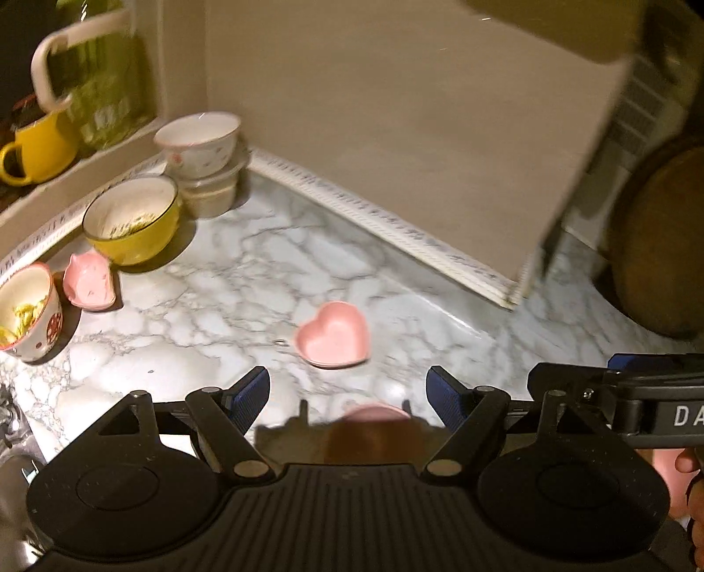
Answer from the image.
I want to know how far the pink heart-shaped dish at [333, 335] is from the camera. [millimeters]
340 mm.
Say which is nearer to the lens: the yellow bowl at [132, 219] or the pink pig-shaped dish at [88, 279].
The pink pig-shaped dish.
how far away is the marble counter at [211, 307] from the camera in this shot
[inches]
13.4 in.
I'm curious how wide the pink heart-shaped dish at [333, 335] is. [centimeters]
7.6 cm.
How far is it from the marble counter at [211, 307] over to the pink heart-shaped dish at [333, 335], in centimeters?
13.7 cm.
